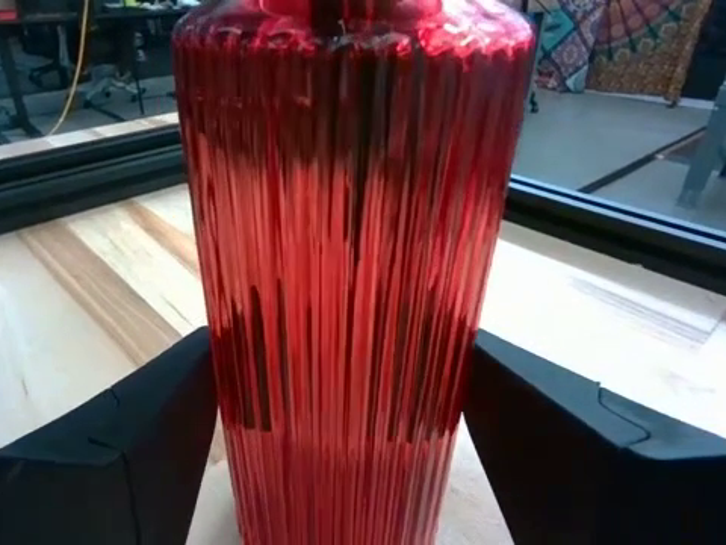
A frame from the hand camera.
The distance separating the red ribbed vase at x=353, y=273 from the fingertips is 4.5 cm.
